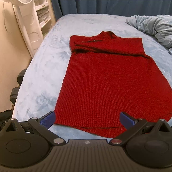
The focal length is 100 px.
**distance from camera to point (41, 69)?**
17.9 inches.

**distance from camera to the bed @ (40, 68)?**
18.0 inches.

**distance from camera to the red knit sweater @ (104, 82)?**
15.2 inches.

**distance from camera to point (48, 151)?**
1.9 inches.

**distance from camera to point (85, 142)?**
2.3 inches.

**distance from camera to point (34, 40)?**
38.5 inches.

